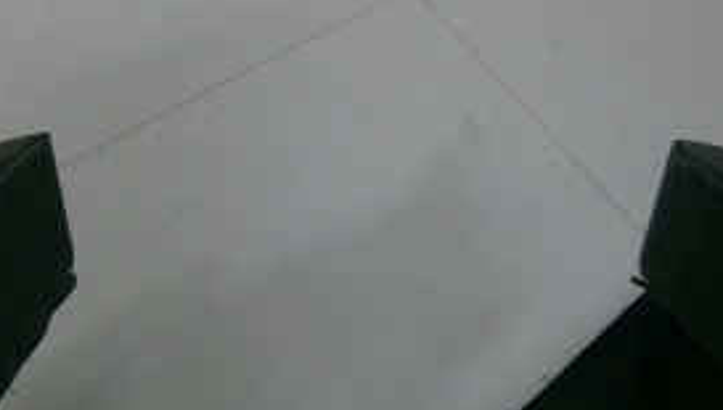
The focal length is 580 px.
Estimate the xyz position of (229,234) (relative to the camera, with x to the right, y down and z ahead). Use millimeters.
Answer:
(-31, 7, 134)

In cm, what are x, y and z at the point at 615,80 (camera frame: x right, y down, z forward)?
(7.7, -3.8, 18.1)

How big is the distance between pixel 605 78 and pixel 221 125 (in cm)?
11.7

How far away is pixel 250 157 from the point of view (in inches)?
5.63

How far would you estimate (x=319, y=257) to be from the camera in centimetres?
13.6

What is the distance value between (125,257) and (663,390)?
5.05 inches

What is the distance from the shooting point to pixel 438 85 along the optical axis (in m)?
0.17

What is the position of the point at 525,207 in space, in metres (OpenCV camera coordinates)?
(0.043, 0.001, 0.155)

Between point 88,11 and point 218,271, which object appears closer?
point 218,271

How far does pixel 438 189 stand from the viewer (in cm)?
15.1

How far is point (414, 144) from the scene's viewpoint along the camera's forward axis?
155mm

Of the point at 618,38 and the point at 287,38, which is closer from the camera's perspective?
the point at 287,38

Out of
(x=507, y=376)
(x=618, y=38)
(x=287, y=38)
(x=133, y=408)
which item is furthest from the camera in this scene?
(x=618, y=38)

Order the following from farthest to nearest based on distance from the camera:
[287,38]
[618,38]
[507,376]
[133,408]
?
[618,38]
[287,38]
[507,376]
[133,408]

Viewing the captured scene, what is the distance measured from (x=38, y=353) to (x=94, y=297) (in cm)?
1.5

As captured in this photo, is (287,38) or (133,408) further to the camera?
(287,38)

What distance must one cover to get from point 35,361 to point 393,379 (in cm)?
7.6

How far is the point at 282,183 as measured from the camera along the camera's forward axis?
0.466 ft

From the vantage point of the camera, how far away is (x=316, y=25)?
16.5cm

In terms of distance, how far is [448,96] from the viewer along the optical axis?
0.17m

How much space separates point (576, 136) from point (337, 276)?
83 millimetres

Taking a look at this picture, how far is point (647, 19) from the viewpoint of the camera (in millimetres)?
196

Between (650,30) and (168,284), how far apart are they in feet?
0.56
